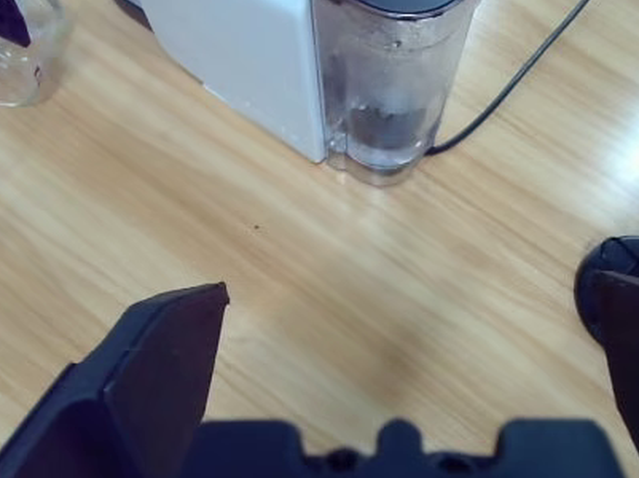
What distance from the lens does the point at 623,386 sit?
0.297ft

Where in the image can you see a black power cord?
(547, 45)

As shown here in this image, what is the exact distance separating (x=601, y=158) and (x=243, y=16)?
31.2 cm

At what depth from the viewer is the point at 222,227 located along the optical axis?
0.394m

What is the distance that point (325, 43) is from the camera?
296 mm

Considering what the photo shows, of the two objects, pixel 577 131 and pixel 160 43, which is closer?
pixel 577 131

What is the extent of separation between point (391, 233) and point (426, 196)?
0.046 meters

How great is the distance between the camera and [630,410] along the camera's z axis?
0.086 m

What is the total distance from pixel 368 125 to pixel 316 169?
84 millimetres

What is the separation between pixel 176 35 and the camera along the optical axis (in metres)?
0.418

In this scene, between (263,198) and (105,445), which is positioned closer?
(105,445)

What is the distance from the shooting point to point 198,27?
1.248 ft

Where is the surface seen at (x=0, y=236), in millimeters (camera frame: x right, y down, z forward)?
(-236, 1, 399)

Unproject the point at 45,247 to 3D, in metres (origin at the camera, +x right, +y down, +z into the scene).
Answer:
(-0.203, 0.009, 0.393)

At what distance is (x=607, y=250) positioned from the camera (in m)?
0.354

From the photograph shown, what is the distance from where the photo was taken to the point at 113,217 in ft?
1.319

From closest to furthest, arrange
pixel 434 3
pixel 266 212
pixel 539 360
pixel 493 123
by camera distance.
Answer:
1. pixel 434 3
2. pixel 539 360
3. pixel 266 212
4. pixel 493 123

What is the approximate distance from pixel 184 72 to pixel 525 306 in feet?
1.159
